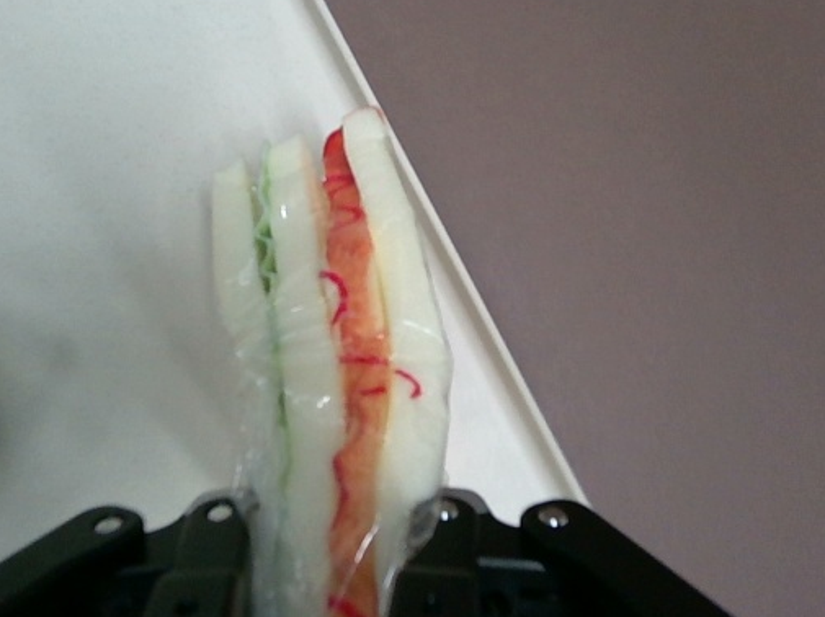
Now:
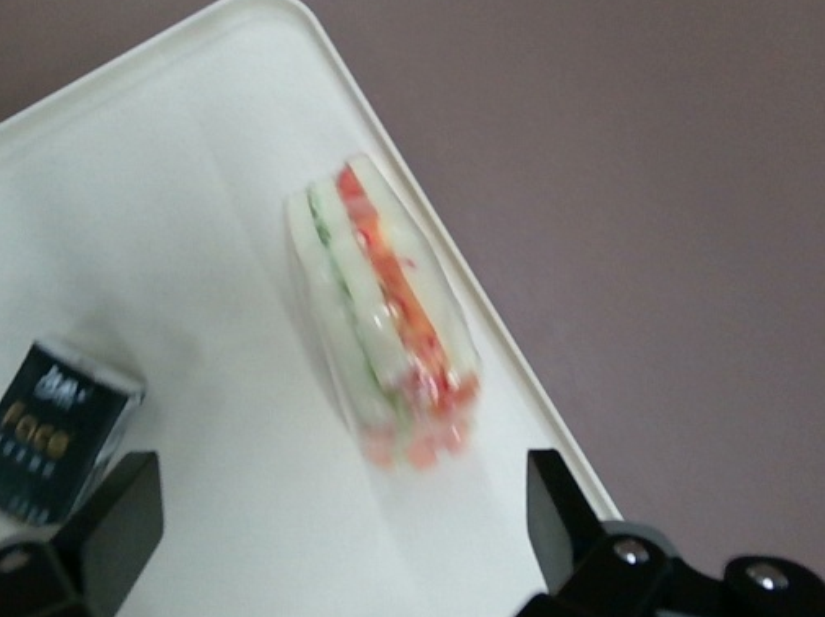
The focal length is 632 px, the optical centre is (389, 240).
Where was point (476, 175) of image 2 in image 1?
[475, 141]
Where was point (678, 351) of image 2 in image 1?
[715, 385]
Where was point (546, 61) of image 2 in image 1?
[570, 3]
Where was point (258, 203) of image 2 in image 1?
[175, 155]
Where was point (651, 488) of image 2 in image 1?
[675, 562]
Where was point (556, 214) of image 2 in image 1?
[574, 201]
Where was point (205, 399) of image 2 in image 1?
[77, 431]
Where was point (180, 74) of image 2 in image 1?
out of view
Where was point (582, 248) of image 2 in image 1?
[604, 247]
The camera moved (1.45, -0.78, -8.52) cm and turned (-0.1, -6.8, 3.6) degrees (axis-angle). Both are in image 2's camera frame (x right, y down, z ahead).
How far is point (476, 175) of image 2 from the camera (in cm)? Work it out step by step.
Match in image 1: (475, 141)
Lens distortion: small
Corrected for the turn = (475, 141) rotated by (0.1, 6.8, -3.6) degrees = (546, 130)
Disparity in x = 546 − 476 = 70 px
Pixels from centre = 546 − 389 = 157 px
Depth = (focal length × move right − pixels from centre × move ahead) ÷ disparity = (632 × 1.45 − 157 × (-8.52)) ÷ 70 = (916.4 − (-1337.64)) ÷ 70 = 2254.04 ÷ 70 = 32.2 cm
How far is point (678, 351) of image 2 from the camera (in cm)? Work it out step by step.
Match in image 1: (715, 385)
Lens distortion: small
Corrected for the turn = (715, 385) rotated by (0.1, 6.8, -3.6) degrees = (826, 370)
Disparity in x = 826 − 678 = 148 px
Pixels from centre = 826 − 389 = 437 px
Depth = (focal length × move right − pixels from centre × move ahead) ÷ disparity = (632 × 1.45 − 437 × (-8.52)) ÷ 148 = (916.4 − (-3723.24)) ÷ 148 = 4639.64 ÷ 148 = 31.3 cm
